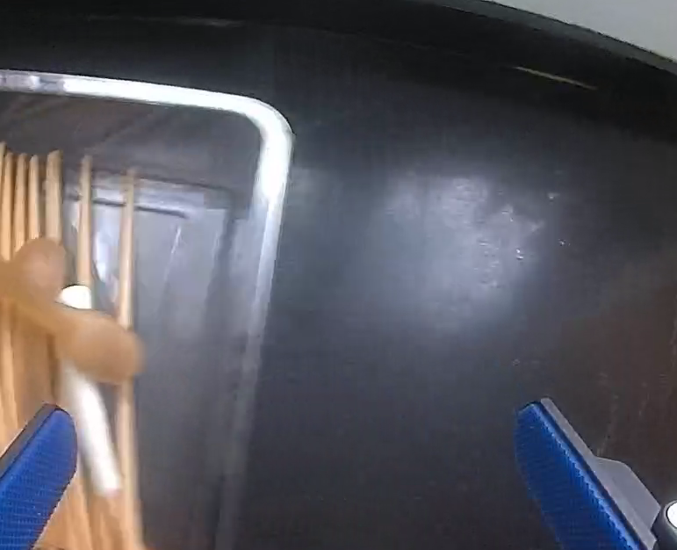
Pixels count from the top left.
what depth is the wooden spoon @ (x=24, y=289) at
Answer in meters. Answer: Roughly 0.202 meters from the viewpoint.
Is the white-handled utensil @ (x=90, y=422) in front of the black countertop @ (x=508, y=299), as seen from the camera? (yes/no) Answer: Yes
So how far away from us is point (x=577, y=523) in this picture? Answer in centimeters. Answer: 8.6 centimeters from the camera.
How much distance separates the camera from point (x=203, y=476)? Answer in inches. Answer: Roughly 7.7 inches from the viewpoint.
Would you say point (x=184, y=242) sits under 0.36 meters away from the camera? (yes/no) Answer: Yes
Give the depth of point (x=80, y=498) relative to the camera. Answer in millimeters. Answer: Maybe 180 millimeters.
